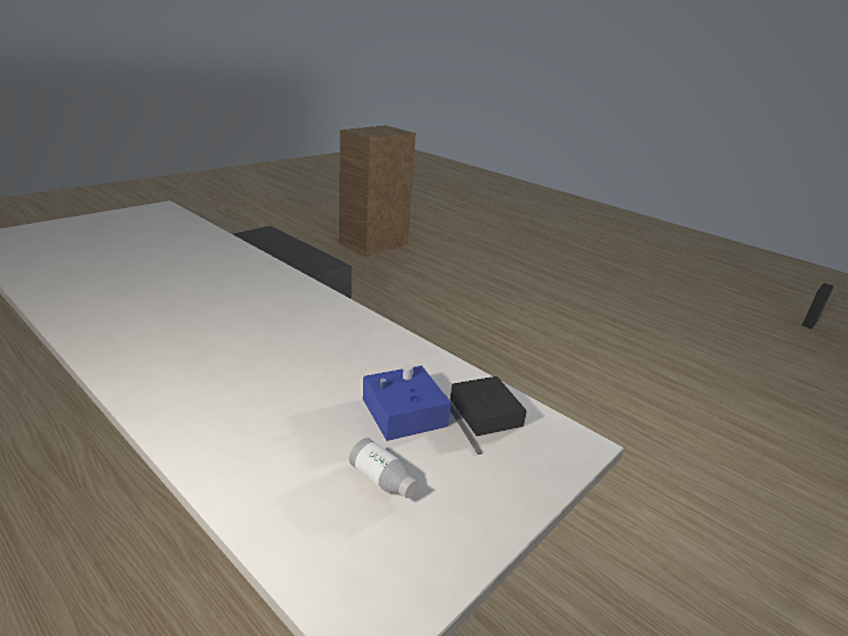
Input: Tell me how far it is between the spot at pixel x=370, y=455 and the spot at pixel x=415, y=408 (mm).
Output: 137
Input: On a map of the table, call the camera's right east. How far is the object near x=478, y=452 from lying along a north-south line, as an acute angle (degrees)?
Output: 22
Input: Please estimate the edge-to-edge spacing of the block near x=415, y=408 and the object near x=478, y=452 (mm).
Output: 21
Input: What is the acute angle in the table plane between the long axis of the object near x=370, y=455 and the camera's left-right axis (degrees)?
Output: 42
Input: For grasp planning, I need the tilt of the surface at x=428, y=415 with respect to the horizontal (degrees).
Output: 89
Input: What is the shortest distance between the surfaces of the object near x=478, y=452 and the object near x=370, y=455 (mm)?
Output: 145
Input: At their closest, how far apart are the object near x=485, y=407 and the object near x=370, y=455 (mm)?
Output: 174
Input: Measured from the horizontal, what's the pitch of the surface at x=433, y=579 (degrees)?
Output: 0
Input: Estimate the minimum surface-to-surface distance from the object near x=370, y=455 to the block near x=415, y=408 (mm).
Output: 47
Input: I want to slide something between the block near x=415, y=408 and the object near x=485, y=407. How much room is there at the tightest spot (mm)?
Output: 38
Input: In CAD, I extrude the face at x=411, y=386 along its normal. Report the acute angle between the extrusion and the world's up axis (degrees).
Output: 2
